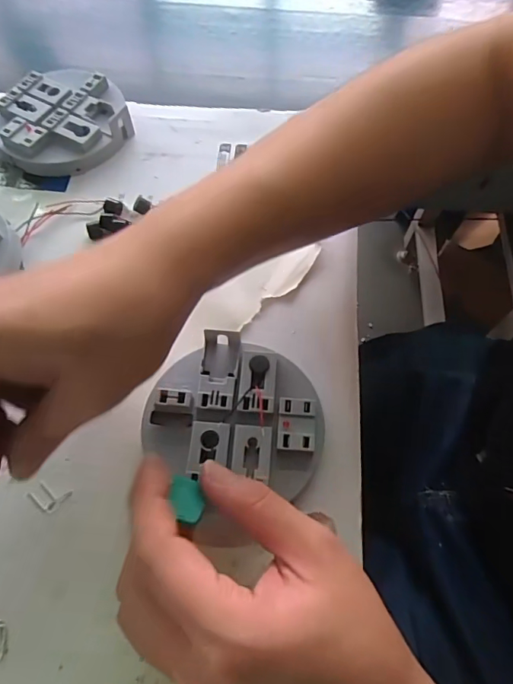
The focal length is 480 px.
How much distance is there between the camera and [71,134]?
14.27 inches

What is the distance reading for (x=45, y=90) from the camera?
1.256 ft

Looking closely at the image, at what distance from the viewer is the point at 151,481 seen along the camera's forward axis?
212 mm

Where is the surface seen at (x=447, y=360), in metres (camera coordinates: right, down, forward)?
(0.174, 0.016, 0.433)

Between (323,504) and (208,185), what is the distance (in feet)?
0.589

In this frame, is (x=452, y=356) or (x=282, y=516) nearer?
(x=282, y=516)

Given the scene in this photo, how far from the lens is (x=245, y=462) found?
10.40 inches

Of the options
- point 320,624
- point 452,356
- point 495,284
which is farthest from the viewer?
point 495,284

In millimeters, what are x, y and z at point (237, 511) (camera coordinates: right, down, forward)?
(-8, 76, 216)

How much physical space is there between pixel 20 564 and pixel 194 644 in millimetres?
136

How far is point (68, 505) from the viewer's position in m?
0.273

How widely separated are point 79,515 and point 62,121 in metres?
0.286

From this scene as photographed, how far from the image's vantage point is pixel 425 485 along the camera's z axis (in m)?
0.388

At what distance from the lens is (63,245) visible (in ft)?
1.133

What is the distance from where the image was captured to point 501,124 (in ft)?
0.845

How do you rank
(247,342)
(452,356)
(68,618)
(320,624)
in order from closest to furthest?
(320,624) < (68,618) < (247,342) < (452,356)

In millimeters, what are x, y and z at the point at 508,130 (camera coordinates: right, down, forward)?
(140, -118, 259)

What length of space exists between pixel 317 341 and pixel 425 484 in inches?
6.60

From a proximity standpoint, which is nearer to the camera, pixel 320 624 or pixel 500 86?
pixel 320 624

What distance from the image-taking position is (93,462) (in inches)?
11.06

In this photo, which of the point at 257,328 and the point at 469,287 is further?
the point at 469,287

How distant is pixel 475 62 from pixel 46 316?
251 mm

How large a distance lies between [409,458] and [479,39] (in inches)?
11.77
